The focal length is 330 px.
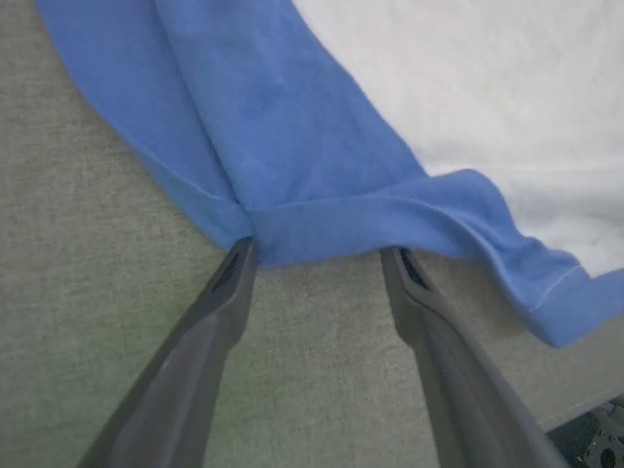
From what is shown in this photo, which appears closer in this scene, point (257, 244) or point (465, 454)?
point (465, 454)

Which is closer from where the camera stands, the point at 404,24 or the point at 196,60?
the point at 196,60

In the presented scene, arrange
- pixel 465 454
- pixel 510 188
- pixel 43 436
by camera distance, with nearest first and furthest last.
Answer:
pixel 465 454 → pixel 43 436 → pixel 510 188

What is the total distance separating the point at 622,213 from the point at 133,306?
0.682 feet

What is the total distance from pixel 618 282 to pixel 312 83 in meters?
0.164

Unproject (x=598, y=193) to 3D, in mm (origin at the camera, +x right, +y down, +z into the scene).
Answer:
(127, -18, 142)

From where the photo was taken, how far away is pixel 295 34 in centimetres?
11.6

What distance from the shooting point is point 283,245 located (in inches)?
4.26

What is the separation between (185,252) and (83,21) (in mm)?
84

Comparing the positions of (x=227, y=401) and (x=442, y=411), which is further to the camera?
(x=227, y=401)

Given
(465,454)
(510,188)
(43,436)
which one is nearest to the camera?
(465,454)

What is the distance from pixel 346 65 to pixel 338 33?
0.014m

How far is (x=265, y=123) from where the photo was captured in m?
0.113

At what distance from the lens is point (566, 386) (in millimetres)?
144

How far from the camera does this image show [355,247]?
10.5 centimetres

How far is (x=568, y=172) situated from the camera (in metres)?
0.144

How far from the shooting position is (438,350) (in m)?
0.072

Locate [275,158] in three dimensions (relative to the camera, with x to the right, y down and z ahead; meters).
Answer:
(-0.013, -0.027, 0.113)

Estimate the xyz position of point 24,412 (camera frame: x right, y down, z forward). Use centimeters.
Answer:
(-8.4, 5.2, 9.1)

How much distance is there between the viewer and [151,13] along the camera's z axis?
10.8cm

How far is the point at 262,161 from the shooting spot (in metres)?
0.111

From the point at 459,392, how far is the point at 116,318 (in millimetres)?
95
